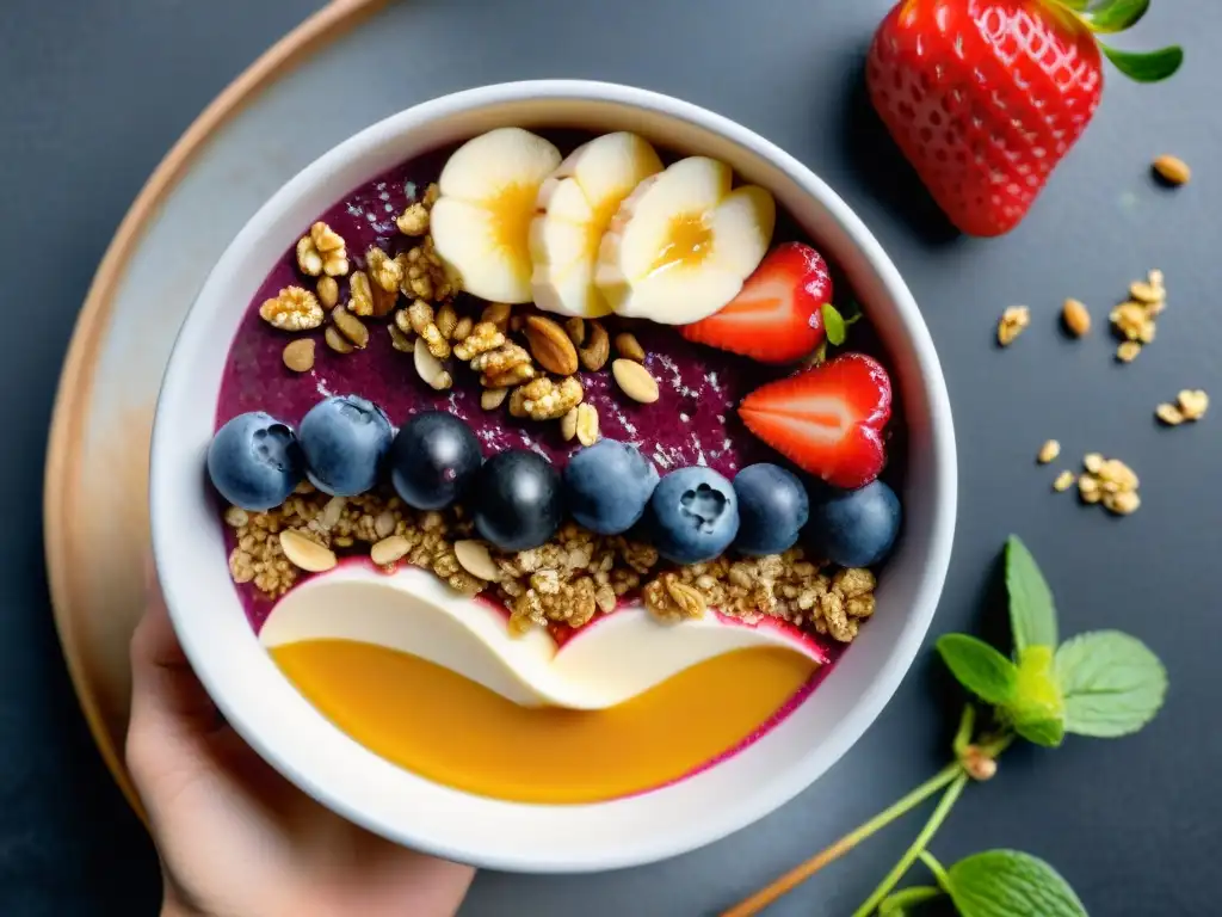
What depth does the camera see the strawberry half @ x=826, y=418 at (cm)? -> 31 cm.
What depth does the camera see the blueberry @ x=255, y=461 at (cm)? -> 30 cm.
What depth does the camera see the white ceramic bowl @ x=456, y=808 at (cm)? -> 33 cm.
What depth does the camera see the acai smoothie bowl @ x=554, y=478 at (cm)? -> 31 cm.
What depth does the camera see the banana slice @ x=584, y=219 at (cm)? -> 31 cm.
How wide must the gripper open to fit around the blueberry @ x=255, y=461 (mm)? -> 17 mm.
